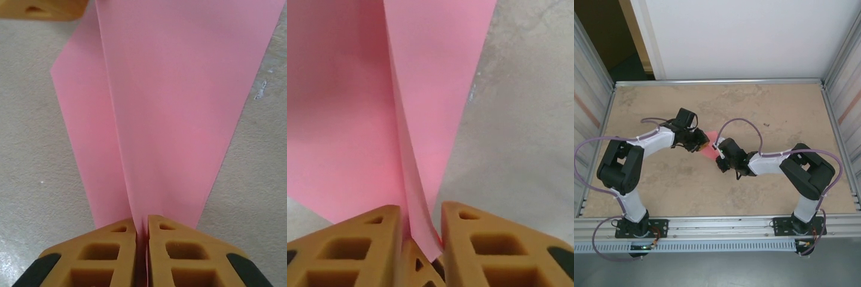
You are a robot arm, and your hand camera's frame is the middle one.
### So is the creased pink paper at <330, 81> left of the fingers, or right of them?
left

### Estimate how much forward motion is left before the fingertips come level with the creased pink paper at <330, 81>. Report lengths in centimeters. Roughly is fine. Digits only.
3

